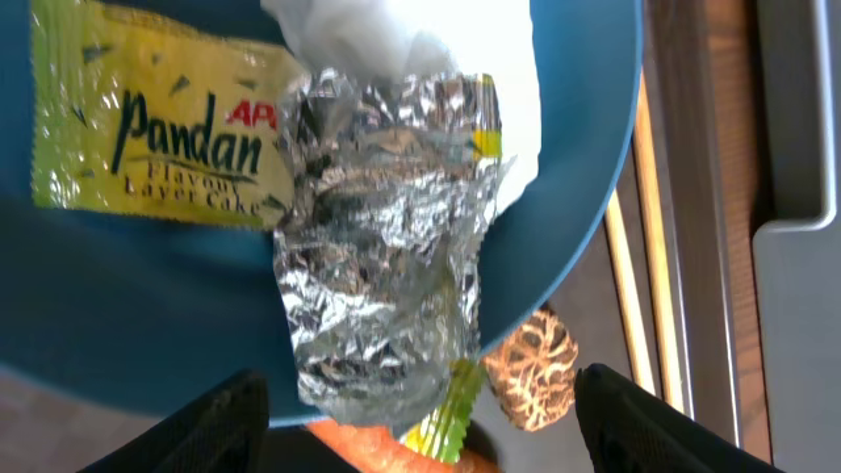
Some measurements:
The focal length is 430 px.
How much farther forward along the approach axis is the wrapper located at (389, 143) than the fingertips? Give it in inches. ~1.6 inches
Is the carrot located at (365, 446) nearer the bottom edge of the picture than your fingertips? yes
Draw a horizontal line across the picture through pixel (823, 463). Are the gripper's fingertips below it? no
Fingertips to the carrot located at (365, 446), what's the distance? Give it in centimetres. ~6.0 centimetres
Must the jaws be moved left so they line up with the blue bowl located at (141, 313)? yes
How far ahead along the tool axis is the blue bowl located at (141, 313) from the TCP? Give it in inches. ~0.9 inches
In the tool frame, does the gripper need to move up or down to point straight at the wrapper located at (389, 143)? up
